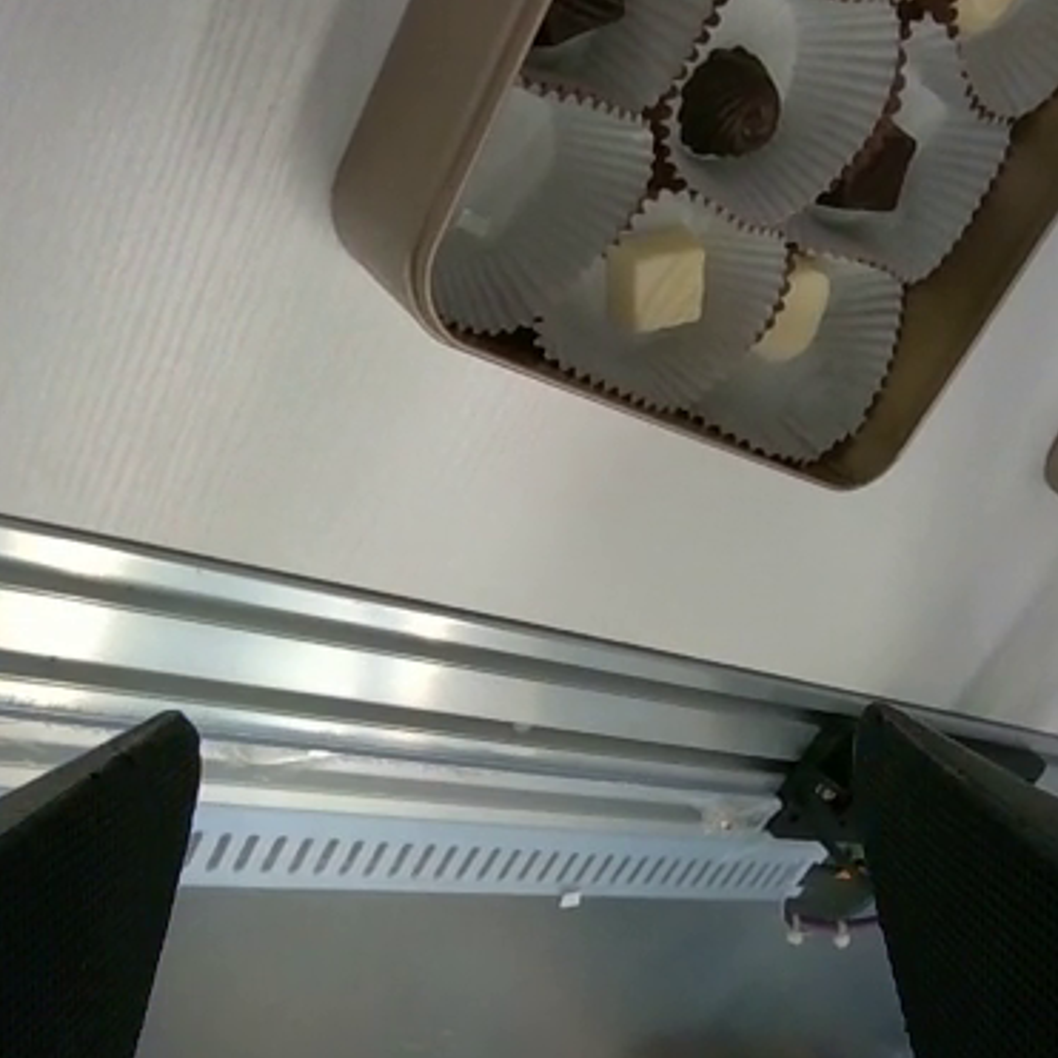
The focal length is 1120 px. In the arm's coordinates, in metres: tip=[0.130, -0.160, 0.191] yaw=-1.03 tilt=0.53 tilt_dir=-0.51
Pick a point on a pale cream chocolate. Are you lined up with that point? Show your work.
Pale cream chocolate: pixel (654, 269)
Where the gripper would land: (191, 289)
Error right in the picture ≈ 0.127 m
Error up in the picture ≈ -0.010 m
Picture right, in the arm's axes = (cos(yaw), sin(yaw)) = (cos(-1.03), sin(-1.03)) = (0.515, -0.857)
Picture up, in the arm's axes = (-sin(yaw), cos(yaw)) = (0.857, 0.515)
Move = error right × picture right + error up × picture up = 0.127 × (0.515, -0.857) + (-0.010) × (0.857, 0.515) = (0.057, -0.114) m
Goal = tip + move = (0.130, -0.160) + (0.057, -0.114) = (0.187, -0.274) m
Distance to move = √(0.057² + (-0.114)²) = 0.127 m
Lined up (within 0.02 m)? 0.127 ≥ 0.02, so no
